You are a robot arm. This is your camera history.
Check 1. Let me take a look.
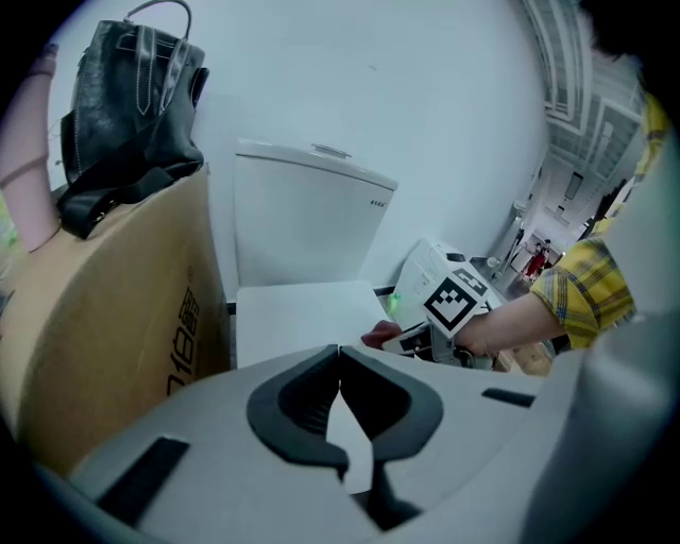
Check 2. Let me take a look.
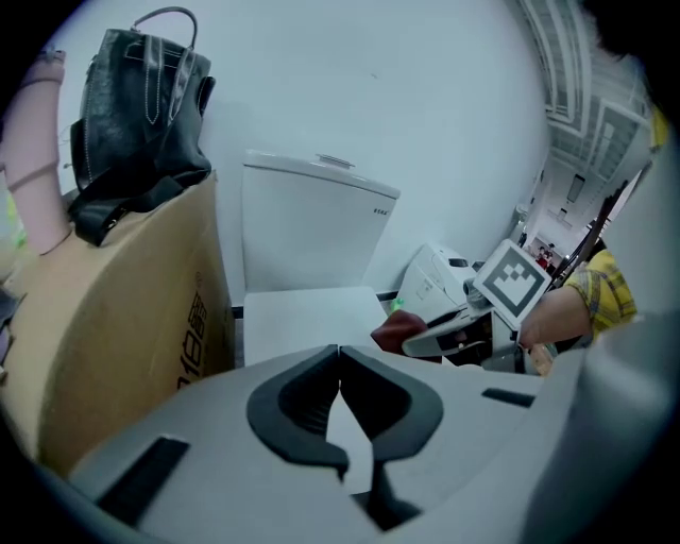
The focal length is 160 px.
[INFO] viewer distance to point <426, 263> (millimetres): 789
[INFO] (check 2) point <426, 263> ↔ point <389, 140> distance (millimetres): 604
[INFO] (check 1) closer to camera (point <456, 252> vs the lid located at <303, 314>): lid located at <303, 314>
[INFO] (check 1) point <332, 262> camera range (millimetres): 428
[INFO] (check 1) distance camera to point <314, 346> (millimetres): 292
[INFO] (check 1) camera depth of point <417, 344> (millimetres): 221
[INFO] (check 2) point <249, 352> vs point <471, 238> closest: point <249, 352>
